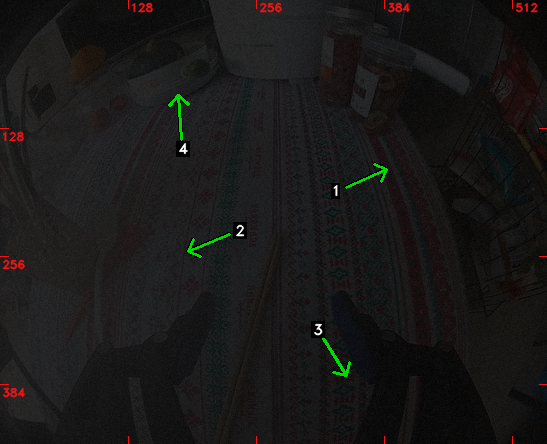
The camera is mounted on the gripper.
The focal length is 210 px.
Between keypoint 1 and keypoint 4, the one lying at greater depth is keypoint 4.
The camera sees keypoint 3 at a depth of 0.122 m.
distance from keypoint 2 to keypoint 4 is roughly 0.272 m
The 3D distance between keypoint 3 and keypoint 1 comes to 0.197 m.
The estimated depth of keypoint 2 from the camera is 0.168 m.
